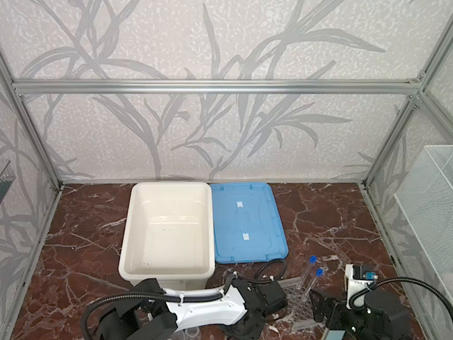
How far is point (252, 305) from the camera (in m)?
0.63
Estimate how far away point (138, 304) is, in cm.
50.3
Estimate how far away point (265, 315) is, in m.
0.71
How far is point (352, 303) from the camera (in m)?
0.66
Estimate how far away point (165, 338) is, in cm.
48.8
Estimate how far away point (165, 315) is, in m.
0.48
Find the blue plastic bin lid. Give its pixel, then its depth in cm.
(255, 233), 108.0 cm
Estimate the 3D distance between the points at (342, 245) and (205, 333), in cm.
53.3
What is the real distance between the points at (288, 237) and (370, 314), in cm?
51.5
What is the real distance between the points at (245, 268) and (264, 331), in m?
0.20
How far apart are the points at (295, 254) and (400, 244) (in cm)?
38.3
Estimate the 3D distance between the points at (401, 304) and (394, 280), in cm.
9.1
